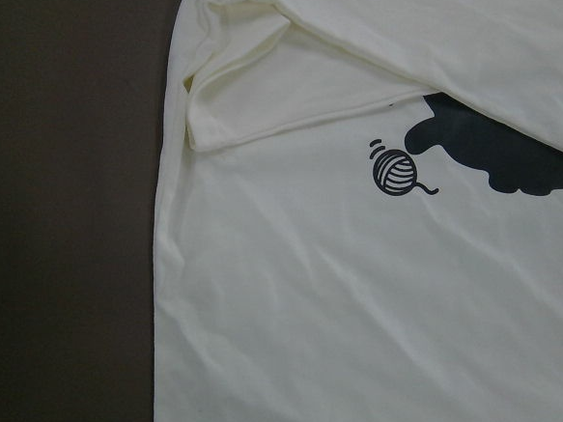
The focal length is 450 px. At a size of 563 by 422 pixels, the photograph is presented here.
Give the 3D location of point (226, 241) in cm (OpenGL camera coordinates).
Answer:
(-3.4, -1.9, -27.3)

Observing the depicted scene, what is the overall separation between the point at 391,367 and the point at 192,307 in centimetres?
12.8

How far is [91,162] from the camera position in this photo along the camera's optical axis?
10.52 inches

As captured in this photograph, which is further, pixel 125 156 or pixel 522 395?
pixel 522 395

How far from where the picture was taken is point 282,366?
0.269 m

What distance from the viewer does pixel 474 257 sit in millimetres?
299

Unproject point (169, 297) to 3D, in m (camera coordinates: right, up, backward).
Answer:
(-0.066, -0.051, -0.264)

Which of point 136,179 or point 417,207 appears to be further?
point 417,207

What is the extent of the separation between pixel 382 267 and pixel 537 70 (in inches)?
7.29

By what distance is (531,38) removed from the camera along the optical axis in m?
0.327

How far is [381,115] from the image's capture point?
302 mm

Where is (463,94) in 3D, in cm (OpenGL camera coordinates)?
(12.5, 8.1, -31.2)

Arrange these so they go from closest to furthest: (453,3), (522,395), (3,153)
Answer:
(3,153) → (522,395) → (453,3)

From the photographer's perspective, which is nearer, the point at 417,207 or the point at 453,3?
the point at 417,207

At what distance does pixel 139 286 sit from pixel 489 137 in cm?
25.2

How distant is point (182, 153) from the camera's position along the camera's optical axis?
27.3 centimetres

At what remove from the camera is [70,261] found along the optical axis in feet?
0.845

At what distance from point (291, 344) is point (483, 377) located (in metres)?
0.127

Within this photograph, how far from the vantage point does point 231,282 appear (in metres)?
0.271

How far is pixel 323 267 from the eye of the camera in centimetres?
28.1

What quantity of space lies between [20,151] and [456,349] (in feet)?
0.962

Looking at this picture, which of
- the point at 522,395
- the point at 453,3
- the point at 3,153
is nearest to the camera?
the point at 3,153

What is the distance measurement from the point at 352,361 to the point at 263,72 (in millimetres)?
190
